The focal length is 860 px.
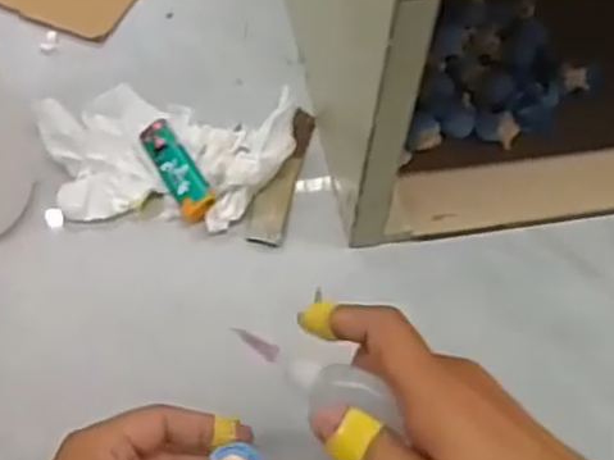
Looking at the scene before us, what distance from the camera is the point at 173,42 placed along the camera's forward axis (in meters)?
0.642

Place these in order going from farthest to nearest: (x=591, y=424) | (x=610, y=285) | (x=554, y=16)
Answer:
(x=554, y=16), (x=610, y=285), (x=591, y=424)

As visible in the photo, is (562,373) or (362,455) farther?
(562,373)

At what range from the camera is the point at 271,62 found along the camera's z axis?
0.632m

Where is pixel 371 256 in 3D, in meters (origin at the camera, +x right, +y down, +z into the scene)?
(0.040, 0.016, 0.539)

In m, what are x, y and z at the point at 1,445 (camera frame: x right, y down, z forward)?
(-0.164, 0.115, 0.467)

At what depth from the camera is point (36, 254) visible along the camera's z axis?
1.743 feet

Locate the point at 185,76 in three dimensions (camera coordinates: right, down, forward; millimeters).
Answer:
(-88, -112, 618)

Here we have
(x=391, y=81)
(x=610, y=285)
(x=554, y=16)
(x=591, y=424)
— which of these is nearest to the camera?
(x=391, y=81)

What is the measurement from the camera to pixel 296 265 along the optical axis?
536 millimetres

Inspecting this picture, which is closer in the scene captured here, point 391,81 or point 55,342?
point 391,81

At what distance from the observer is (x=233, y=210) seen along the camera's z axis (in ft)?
1.804

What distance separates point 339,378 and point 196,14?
0.368 m

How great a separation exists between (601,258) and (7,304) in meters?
0.366

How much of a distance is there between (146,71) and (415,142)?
0.205 metres

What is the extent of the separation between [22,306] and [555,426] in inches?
12.34

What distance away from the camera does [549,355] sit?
505 mm

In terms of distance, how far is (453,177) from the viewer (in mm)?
576

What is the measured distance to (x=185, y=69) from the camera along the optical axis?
62.3 centimetres

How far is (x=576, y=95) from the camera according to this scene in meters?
0.604

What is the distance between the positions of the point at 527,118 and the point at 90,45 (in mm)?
322

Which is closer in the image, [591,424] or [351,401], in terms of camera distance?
[351,401]

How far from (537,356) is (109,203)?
0.278 meters
